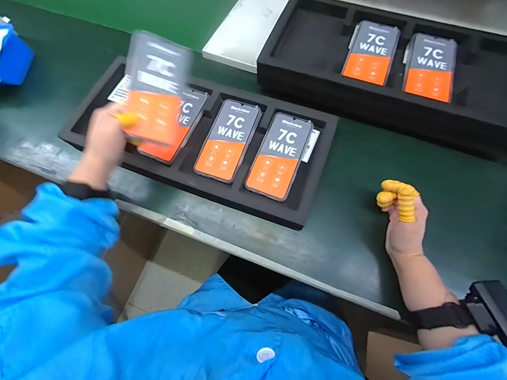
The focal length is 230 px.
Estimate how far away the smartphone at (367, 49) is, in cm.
43.5
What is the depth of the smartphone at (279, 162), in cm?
42.2
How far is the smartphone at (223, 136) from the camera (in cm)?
44.1
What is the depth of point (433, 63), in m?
0.417
